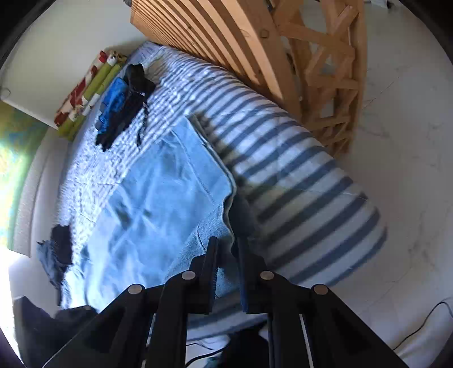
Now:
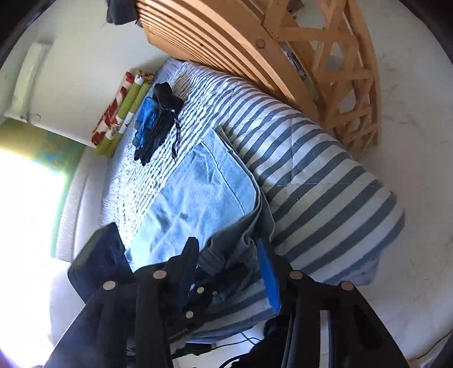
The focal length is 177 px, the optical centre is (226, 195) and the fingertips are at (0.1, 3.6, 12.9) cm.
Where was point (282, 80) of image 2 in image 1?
[275, 76]
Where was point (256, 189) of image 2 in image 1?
[233, 189]
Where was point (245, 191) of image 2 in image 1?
[221, 191]
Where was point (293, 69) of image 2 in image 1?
[288, 67]
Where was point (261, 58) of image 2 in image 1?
[259, 49]
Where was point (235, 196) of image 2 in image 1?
[209, 195]
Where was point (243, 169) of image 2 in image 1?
[220, 165]
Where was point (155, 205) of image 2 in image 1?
[114, 198]
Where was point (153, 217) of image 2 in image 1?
[111, 211]
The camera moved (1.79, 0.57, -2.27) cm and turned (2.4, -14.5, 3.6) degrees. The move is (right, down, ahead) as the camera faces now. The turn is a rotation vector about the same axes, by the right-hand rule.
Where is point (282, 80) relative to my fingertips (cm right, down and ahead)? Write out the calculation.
Same point in image 1: (275, 76)
Lens distortion: too large to triangulate
Estimated depth ≈ 16.5 cm
Right of the camera ≈ 6.6 cm
Down from the camera ≈ -13.4 cm
From the fingertips = (right, down, depth) - fingertips = (6.6, -13.4, 16.5) - (0.1, 3.6, 12.9) = (6.5, -17.0, 3.6) cm
Between the fingers? no
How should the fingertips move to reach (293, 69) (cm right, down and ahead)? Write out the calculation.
Same point in image 1: (288, 67)
Lens distortion: too large to triangulate
Estimated depth ≈ 15.5 cm
Right of the camera ≈ 7.8 cm
Down from the camera ≈ -14.7 cm
From the fingertips = (right, down, depth) - fingertips = (7.8, -14.7, 15.5) - (0.1, 3.6, 12.9) = (7.7, -18.3, 2.6) cm
Between the fingers? no
